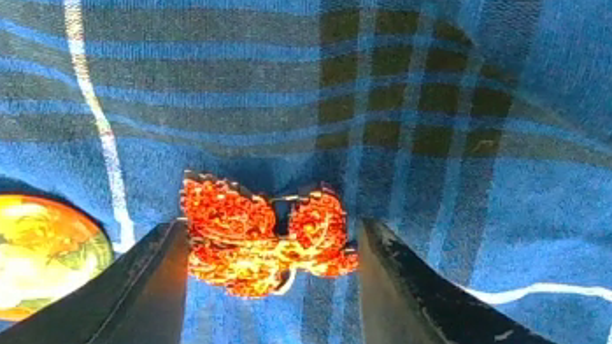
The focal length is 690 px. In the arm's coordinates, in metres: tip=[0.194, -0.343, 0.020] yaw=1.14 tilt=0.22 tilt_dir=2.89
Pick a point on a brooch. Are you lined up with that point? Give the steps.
Brooch: pixel (262, 236)
Going straight down, the gripper lands at: (267, 228)
Offset right in the picture ≈ -0.001 m
Offset up in the picture ≈ 0.000 m
Picture right, in the arm's axes = (cos(yaw), sin(yaw)) = (cos(1.14), sin(1.14)) = (0.418, 0.909)
Picture up, in the arm's axes = (-sin(yaw), cos(yaw)) = (-0.909, 0.418)
Move = offset right × picture right + offset up × picture up = -0.001 × (0.418, 0.909) + 0.000 × (-0.909, 0.418) = (0.000, -0.001) m
Target = tip + move = (0.194, -0.343) + (0.000, -0.001) = (0.194, -0.344) m
Distance to move = √(0.000² + (-0.001)²) = 0.001 m
Lined up (within 0.02 m)? 0.001 < 0.02, so yes
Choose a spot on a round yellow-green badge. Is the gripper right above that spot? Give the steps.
Round yellow-green badge: pixel (16, 253)
Going straight down, the gripper lands at: (267, 228)
Offset right in the picture ≈ -0.058 m
Offset up in the picture ≈ -0.010 m
Picture right, in the arm's axes = (cos(yaw), sin(yaw)) = (cos(1.14), sin(1.14)) = (0.418, 0.909)
Picture up, in the arm's axes = (-sin(yaw), cos(yaw)) = (-0.909, 0.418)
Move = offset right × picture right + offset up × picture up = -0.058 × (0.418, 0.909) + (-0.010) × (-0.909, 0.418) = (-0.015, -0.057) m
Target = tip + move = (0.194, -0.343) + (-0.015, -0.057) = (0.179, -0.400) m
Distance to move = √((-0.015)² + (-0.057)²) = 0.059 m
Lined up (within 0.02 m)? 0.059 ≥ 0.02, so no
